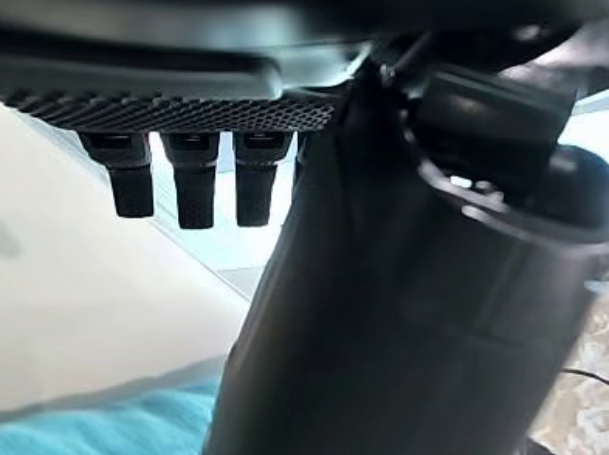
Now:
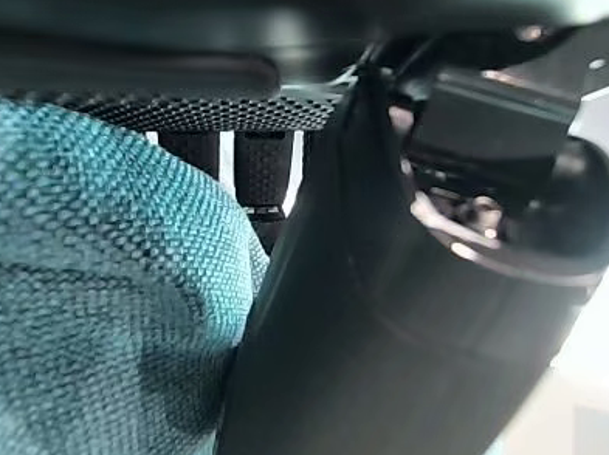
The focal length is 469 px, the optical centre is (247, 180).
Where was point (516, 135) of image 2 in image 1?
moved
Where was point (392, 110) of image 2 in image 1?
moved
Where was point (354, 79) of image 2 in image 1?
on the gripper
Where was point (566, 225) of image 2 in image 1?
on the gripper
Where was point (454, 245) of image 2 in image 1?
moved
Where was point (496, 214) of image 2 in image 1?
on the gripper
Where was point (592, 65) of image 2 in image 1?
on the gripper
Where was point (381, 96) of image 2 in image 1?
on the gripper
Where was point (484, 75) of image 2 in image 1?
moved
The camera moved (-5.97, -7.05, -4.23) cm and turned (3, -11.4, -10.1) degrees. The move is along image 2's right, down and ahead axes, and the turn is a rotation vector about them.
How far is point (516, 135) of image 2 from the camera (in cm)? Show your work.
Same point in image 1: it moved, so can't triangulate
Depth by eye ~ 6.1 cm
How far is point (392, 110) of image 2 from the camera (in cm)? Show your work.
Same point in image 1: it moved, so can't triangulate
Depth by eye ~ 6.2 cm
